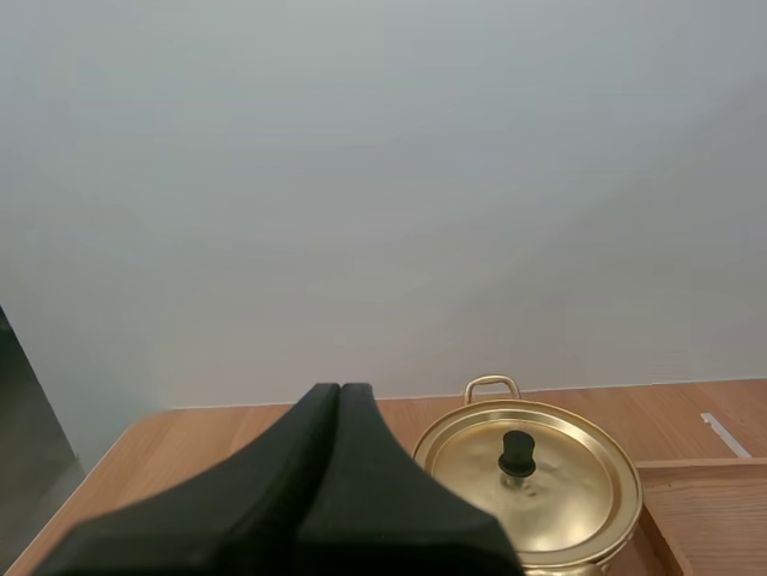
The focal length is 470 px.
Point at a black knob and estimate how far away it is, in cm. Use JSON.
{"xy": [518, 462], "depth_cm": 34.4}
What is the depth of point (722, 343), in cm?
53.5
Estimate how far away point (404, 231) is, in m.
0.49
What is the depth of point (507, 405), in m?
0.43
